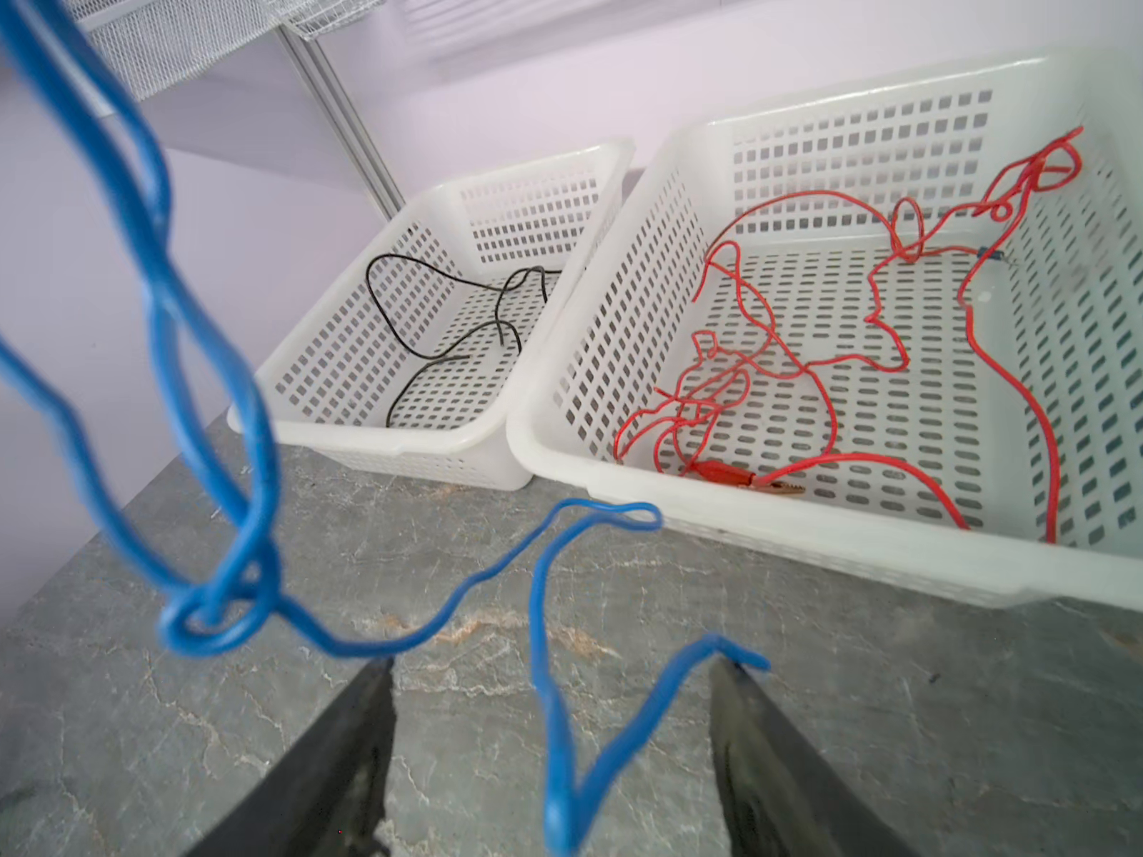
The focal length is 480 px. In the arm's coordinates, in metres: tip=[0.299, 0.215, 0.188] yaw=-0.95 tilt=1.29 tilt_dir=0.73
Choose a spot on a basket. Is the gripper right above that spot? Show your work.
Basket: at (1101, 301)
Where the gripper would land: (688, 823)
Gap right in the image ~ 0.229 m
Gap up in the image ~ 0.151 m
Image right, in the arm's axes = (cos(yaw), sin(yaw)) = (cos(-0.95), sin(-0.95)) = (0.582, -0.813)
Image up, in the arm's axes = (-sin(yaw), cos(yaw)) = (0.813, 0.582)
Move = gap right * image right + gap up * image up = 0.229 * (0.582, -0.813) + 0.151 * (0.813, 0.582) = (0.256, -0.098) m
New position = tip + move = (0.299, 0.215) + (0.256, -0.098) = (0.555, 0.117) m
Distance to move = sqrt(0.256**2 + (-0.098)**2) = 0.274 m
Lined up (within 0.02 m)? 0.274 >= 0.02, so no
